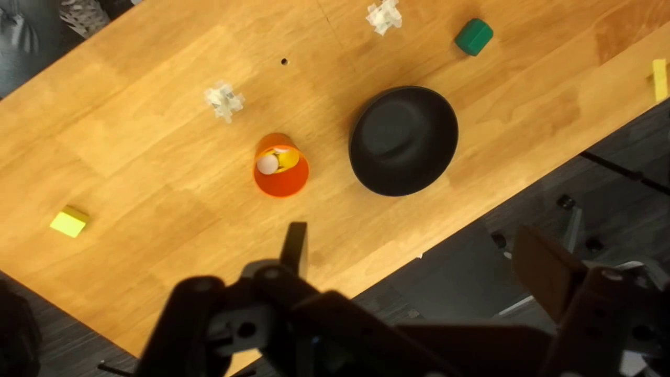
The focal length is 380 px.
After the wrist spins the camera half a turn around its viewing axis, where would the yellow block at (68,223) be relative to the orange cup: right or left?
Right
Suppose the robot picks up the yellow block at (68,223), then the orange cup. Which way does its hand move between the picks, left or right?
Right
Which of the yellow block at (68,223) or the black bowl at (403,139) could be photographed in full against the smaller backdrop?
The yellow block
